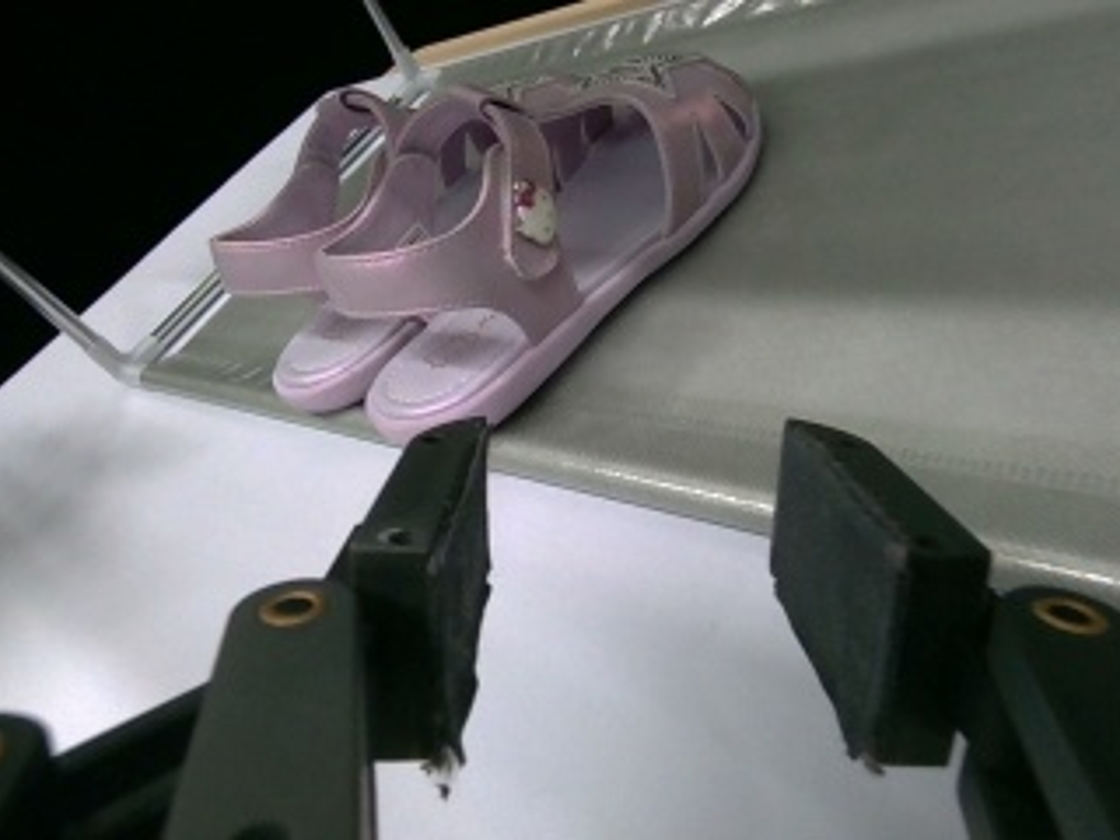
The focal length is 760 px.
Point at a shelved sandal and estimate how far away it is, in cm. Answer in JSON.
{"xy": [512, 271], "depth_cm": 19.1}
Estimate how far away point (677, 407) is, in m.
0.20
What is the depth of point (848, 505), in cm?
8.1
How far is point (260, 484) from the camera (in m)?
0.27
